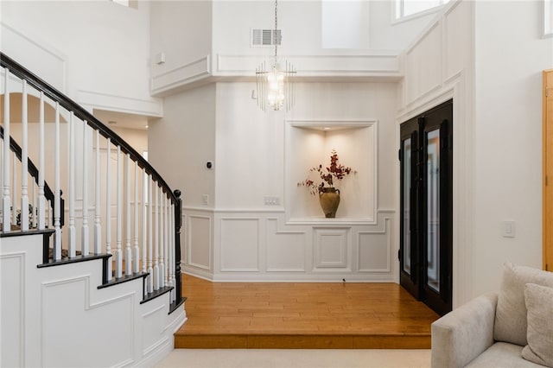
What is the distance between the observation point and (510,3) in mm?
2998

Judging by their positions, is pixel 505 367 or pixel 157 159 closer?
pixel 505 367

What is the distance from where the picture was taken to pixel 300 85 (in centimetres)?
518

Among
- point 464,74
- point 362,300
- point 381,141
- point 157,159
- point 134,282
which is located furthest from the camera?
point 157,159

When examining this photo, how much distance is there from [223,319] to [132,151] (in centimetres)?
193

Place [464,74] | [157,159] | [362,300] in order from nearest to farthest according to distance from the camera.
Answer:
[464,74]
[362,300]
[157,159]

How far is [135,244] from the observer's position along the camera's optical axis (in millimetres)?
2811

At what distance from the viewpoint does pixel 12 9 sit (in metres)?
4.61

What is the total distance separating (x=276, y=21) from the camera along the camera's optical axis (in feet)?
16.5

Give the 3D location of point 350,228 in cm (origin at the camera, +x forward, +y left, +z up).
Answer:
(516, -107, -65)

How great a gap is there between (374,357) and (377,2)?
531 centimetres

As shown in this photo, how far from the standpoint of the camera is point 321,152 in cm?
561

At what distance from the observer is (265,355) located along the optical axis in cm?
318

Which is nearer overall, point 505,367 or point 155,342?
point 505,367

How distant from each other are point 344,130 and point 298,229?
1712 mm

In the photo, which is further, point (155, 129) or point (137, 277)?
point (155, 129)

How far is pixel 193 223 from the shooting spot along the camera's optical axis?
18.0ft

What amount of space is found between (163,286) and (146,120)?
12.6 ft

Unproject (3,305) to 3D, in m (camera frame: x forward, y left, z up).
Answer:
(1.99, 1.52, -0.68)

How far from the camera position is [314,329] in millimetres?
3379

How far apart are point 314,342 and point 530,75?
2952mm

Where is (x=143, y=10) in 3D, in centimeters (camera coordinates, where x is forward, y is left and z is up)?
(582, 217, 283)

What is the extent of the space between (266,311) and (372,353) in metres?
1.19
